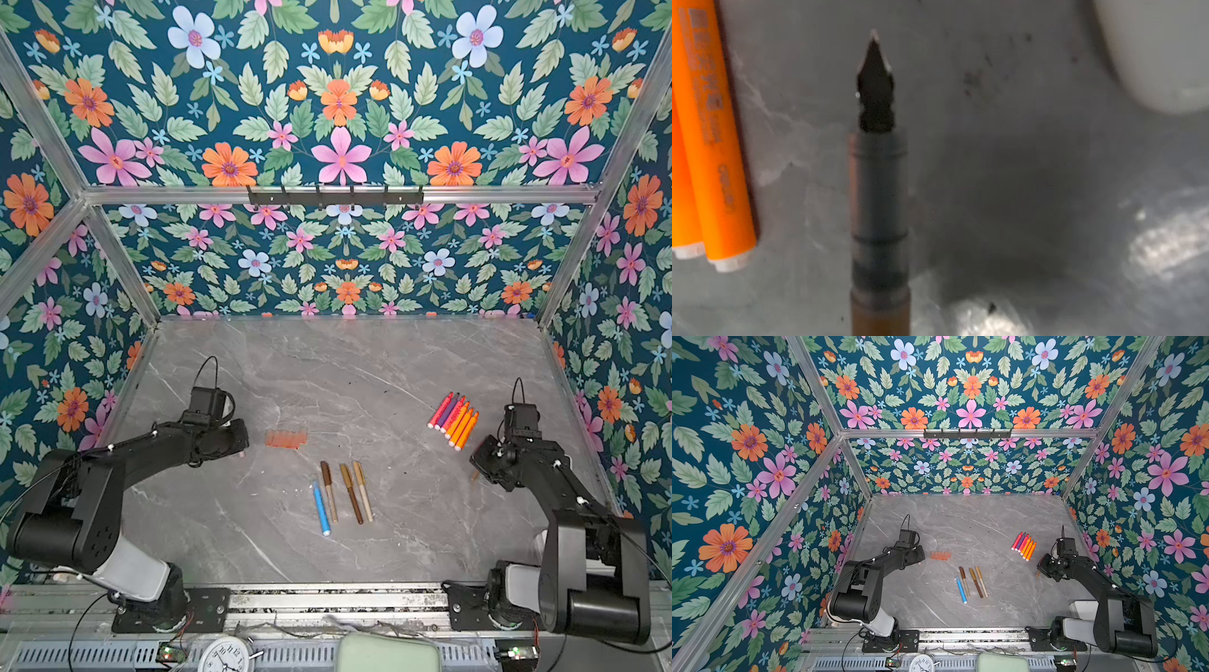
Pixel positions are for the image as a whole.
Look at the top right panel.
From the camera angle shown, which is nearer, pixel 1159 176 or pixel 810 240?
pixel 1159 176

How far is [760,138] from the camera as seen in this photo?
115 mm

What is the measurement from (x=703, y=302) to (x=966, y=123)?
122 mm

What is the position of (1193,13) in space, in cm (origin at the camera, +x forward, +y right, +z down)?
(8.1, 4.5, -2.6)

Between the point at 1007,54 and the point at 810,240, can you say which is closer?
the point at 1007,54

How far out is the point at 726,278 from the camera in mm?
132

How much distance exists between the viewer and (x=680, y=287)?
0.14m

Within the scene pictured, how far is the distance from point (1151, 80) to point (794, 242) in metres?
0.10

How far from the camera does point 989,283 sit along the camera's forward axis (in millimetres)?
112

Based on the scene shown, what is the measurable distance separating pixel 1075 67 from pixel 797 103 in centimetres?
7.5

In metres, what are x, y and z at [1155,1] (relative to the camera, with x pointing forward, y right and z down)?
(0.083, 0.040, -0.030)

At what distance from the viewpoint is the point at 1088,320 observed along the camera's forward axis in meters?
0.11

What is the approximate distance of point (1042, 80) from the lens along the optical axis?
0.318 feet

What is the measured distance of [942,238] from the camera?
0.11 meters

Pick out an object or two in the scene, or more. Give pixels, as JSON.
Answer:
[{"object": "brown pen", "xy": [878, 208]}]

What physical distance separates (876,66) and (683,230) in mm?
95

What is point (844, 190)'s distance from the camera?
11.3 cm
